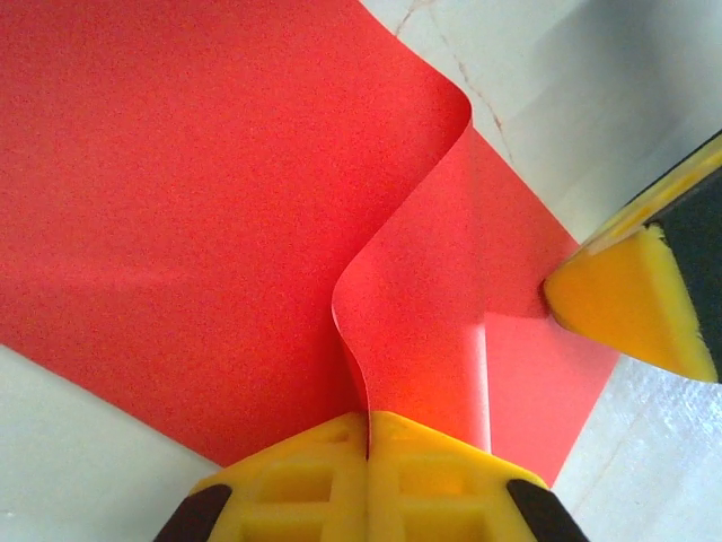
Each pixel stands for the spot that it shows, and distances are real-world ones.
point column 487, row 438 → point column 581, row 269 length ... 0.050 meters.
distance from camera to point column 128, row 60 ... 0.082 meters.
camera depth of point column 275, row 258 ... 0.094 meters.
depth reading for point column 55, row 164 ... 0.079 meters.
